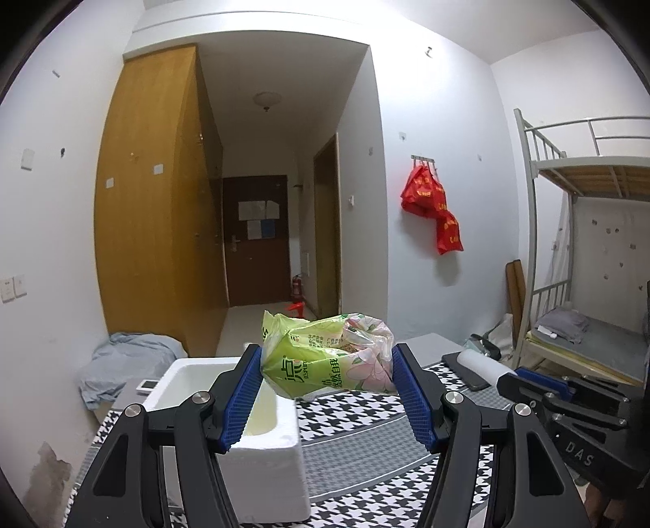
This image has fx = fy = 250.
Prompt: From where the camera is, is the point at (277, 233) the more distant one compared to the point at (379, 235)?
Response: yes

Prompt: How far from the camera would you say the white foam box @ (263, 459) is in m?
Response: The depth is 0.17 metres.

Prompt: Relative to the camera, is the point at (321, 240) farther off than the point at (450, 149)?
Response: yes

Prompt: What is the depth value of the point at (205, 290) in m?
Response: 2.12 metres.

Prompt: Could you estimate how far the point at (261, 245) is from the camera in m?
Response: 3.84 metres from the camera.

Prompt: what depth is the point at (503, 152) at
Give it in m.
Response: Estimated at 1.73 metres.

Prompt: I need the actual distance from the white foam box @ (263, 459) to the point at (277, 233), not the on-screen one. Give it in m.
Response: Roughly 3.90 metres in a straight line.

